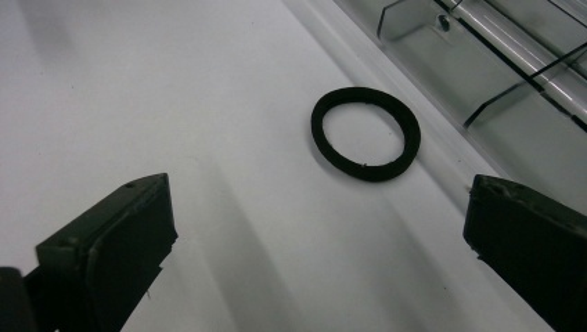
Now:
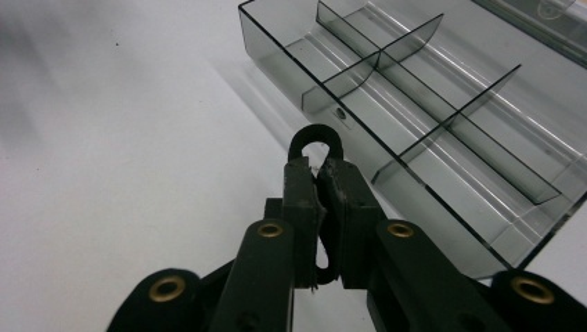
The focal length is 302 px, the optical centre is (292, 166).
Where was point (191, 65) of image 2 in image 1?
out of view
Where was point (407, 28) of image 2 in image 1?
out of view
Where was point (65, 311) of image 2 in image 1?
hidden
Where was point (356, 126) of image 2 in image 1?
[465, 39]
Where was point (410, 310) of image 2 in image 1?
on the gripper
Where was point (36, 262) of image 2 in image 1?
[69, 184]
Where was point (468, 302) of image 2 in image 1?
on the gripper
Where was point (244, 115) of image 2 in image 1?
[304, 40]
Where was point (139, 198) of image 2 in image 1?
[179, 125]
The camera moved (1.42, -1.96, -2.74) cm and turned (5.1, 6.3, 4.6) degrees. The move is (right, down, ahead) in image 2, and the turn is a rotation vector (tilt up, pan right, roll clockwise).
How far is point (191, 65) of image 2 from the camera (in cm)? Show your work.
Match in image 1: out of view, so can't triangulate
Depth ~ 21.1 cm
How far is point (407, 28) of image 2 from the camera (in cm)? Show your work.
Match in image 1: out of view, so can't triangulate
Depth ~ 22.8 cm
